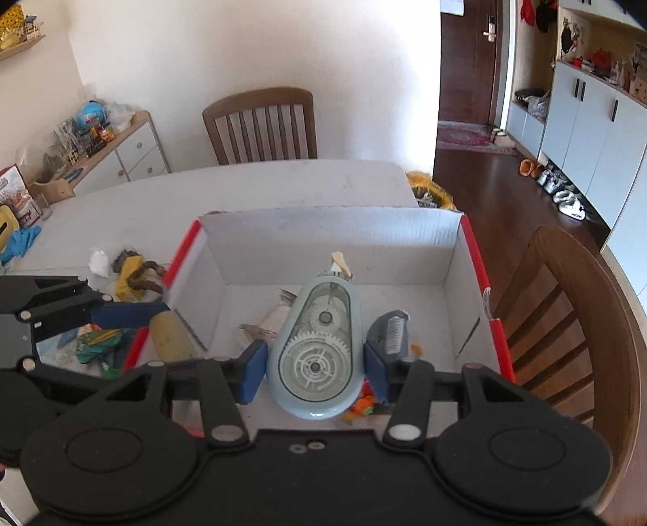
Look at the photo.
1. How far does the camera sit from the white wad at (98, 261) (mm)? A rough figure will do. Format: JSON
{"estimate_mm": 415}
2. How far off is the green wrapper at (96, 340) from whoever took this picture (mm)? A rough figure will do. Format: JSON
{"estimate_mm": 300}
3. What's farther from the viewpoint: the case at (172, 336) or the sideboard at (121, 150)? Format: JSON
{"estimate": "sideboard"}
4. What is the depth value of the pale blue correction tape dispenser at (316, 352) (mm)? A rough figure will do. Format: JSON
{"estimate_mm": 131}
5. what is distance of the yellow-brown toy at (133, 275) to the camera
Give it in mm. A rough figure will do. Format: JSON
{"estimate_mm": 361}
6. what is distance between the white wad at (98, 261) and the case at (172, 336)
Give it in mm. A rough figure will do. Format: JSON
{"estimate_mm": 384}
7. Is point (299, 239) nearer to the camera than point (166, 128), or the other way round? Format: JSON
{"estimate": "point (299, 239)"}
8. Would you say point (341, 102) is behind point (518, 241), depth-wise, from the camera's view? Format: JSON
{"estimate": false}
